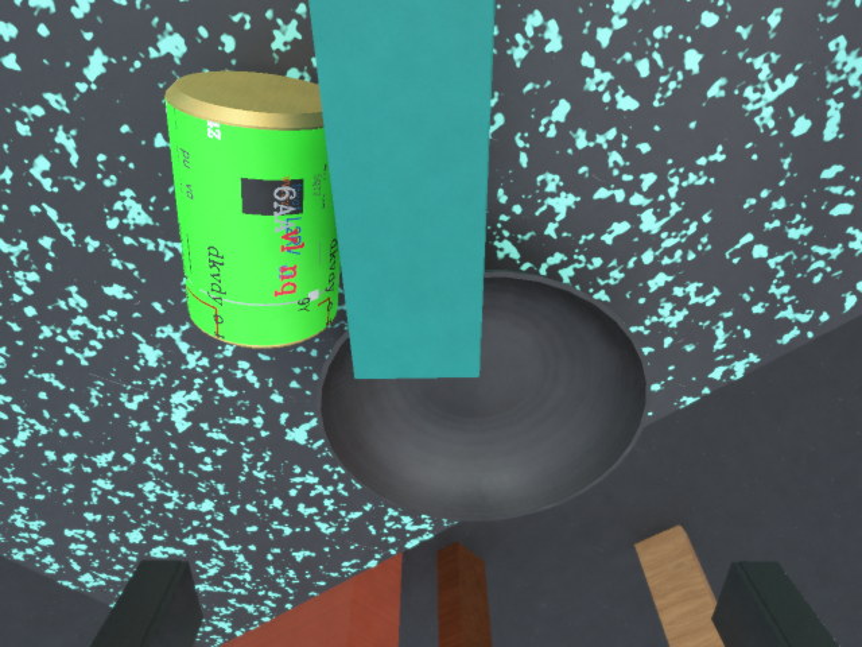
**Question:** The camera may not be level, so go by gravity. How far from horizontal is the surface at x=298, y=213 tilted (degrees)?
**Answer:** Approximately 36°

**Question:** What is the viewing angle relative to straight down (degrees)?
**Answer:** Approximately 34°

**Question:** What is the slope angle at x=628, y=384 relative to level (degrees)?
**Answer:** Approximately 56°

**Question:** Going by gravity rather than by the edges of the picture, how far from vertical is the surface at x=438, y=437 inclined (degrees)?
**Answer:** Approximately 62°

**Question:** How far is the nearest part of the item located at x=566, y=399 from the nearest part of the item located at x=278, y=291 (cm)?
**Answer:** Approximately 0.9 centimetres

